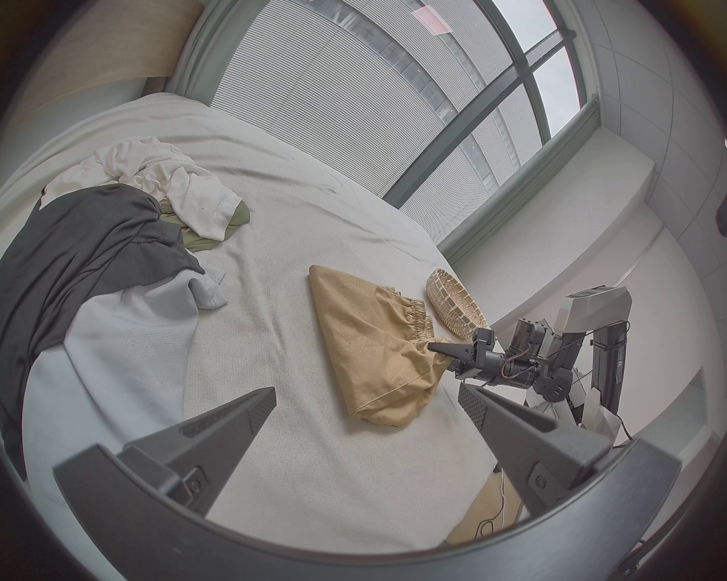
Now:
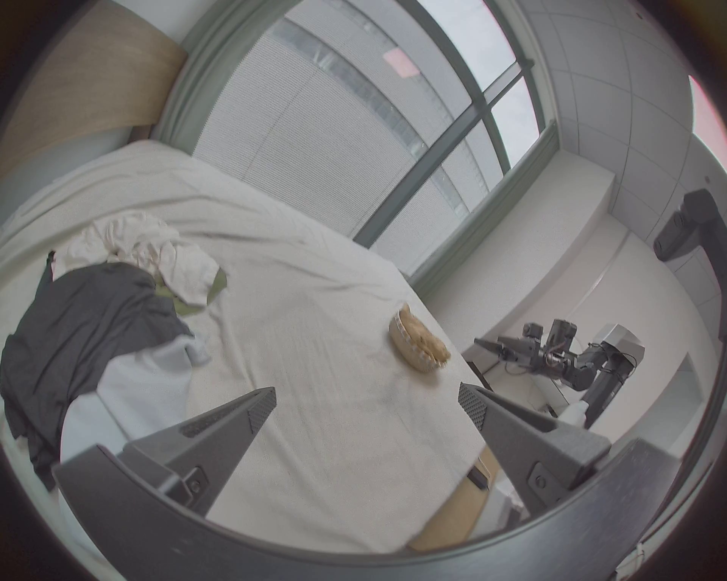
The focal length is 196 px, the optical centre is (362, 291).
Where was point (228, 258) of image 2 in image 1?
[252, 195]
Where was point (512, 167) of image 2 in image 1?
[550, 140]
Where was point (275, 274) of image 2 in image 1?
[305, 218]
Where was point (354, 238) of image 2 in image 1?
[383, 198]
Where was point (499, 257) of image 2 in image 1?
[529, 234]
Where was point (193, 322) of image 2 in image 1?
[205, 258]
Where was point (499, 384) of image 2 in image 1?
hidden
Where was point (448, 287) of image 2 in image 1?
[474, 260]
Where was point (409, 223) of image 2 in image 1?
[440, 187]
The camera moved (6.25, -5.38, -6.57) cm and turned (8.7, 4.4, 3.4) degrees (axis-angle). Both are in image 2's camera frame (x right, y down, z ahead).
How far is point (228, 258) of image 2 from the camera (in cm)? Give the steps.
Match in image 1: (252, 195)
Lens distortion: too large to triangulate
Estimated depth ≈ 43.9 cm
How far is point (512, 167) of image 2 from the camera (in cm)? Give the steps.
Match in image 1: (550, 140)
Lens distortion: too large to triangulate
Estimated depth ≈ 152.8 cm
